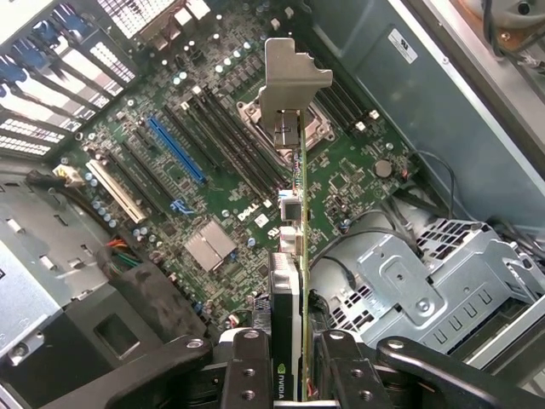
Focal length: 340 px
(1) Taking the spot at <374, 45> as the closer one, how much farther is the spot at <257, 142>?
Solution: around 70 millimeters
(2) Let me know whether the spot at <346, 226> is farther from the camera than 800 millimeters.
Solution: no
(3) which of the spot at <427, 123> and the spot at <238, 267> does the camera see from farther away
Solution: the spot at <238, 267>
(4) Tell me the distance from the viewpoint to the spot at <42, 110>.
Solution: around 307 millimeters
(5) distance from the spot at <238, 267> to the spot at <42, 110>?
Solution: around 250 millimeters
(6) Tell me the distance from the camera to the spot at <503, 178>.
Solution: around 279 millimeters
